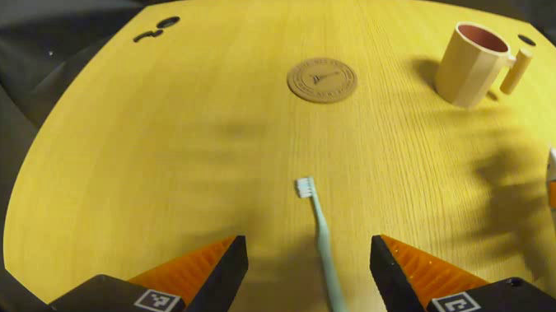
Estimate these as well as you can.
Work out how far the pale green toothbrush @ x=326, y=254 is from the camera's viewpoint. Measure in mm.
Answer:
Roughly 210 mm.
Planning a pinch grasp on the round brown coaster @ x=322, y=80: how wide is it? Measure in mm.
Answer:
That'd be about 101 mm.
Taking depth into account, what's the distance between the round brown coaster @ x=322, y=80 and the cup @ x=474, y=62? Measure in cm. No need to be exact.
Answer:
roughly 21 cm
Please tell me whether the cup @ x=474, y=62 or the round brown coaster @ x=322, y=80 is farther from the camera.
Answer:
It's the round brown coaster.
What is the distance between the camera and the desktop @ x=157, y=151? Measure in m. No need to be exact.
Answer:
The camera is 0.29 m from the desktop @ x=157, y=151.
